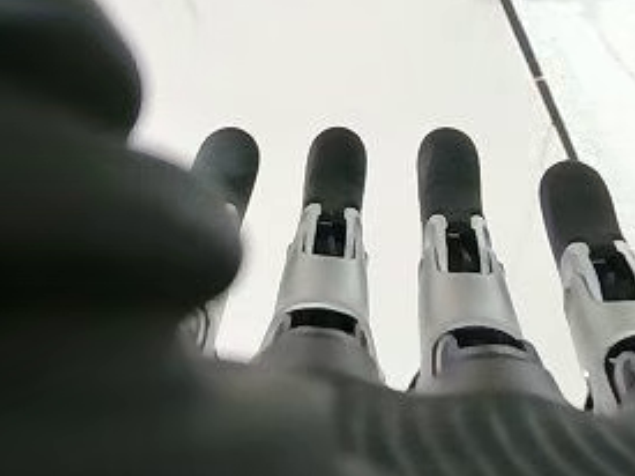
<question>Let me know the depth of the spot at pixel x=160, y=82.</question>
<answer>approx. 26.4 centimeters</answer>
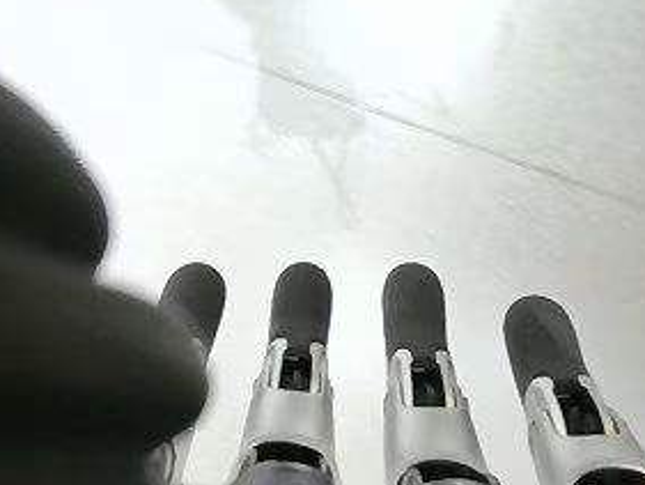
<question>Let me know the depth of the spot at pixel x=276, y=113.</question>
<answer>approx. 59.2 centimeters</answer>
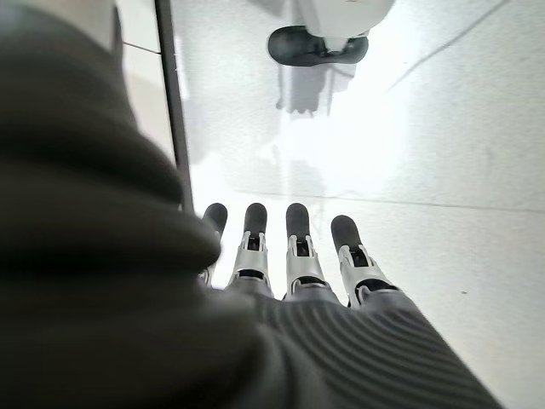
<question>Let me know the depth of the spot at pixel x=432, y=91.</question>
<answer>approx. 42.3 centimeters</answer>
